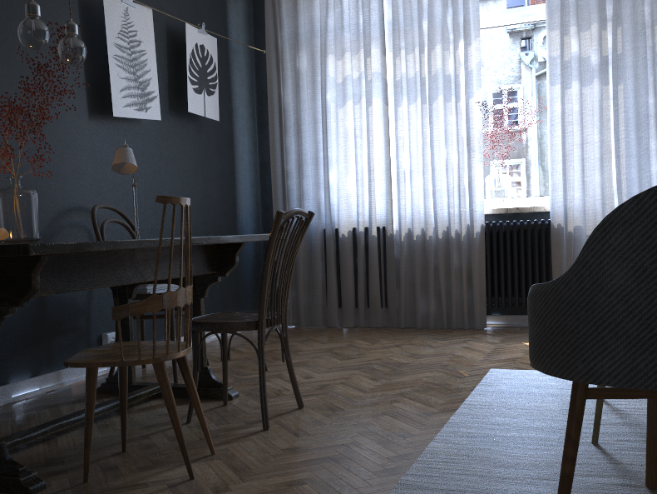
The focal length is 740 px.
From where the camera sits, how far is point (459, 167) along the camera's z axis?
5103mm

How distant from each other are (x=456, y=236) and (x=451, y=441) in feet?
9.31

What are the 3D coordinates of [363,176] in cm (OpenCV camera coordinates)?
(25, -52, 545)

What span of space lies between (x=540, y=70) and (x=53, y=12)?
10.8 feet

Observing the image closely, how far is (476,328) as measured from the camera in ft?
16.8

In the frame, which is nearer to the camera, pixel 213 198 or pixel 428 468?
pixel 428 468

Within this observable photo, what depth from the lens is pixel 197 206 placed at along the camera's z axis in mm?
5016

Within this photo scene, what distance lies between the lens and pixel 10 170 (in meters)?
3.14

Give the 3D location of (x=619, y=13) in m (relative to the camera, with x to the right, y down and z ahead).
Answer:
(1.84, -1.47, 4.73)

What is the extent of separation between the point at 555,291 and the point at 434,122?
3.57 meters

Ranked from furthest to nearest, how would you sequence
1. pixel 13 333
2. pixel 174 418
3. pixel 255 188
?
1. pixel 255 188
2. pixel 13 333
3. pixel 174 418

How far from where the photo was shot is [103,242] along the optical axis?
6.98 feet

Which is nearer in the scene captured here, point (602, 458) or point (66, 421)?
point (602, 458)

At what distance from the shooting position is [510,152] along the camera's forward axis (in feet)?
17.8

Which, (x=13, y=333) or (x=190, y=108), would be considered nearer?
(x=13, y=333)

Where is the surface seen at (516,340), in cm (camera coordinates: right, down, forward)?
(117, 58, 459)

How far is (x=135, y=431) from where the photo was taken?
2748 millimetres

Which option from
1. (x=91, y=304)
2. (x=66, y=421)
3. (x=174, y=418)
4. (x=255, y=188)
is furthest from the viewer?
(x=255, y=188)

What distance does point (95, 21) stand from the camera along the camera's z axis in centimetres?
408

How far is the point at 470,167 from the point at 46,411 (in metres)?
3.19

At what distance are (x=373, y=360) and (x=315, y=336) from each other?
1.09m

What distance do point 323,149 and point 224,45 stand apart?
1.05 m

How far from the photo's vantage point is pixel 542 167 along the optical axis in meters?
5.34
